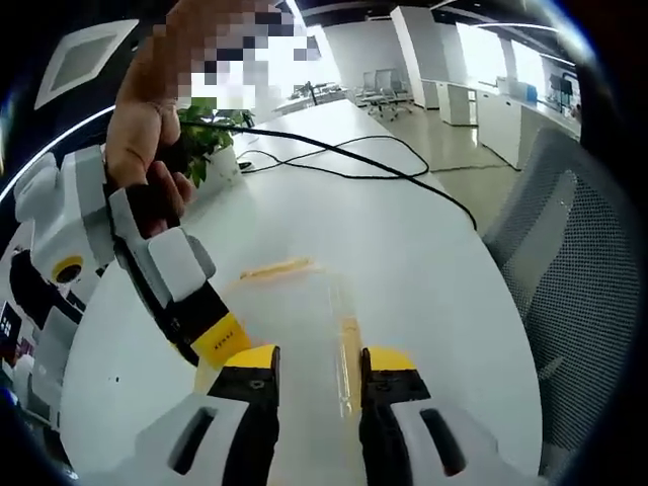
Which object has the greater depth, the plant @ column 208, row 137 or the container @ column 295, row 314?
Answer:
The plant.
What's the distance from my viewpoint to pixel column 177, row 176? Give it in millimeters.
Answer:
132 millimeters.
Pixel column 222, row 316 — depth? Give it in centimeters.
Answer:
9.7 centimeters.
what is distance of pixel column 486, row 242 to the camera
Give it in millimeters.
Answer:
212 millimeters.
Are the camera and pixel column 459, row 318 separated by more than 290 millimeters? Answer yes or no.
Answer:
No.
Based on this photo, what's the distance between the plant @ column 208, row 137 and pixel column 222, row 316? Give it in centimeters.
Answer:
55.2 centimeters.
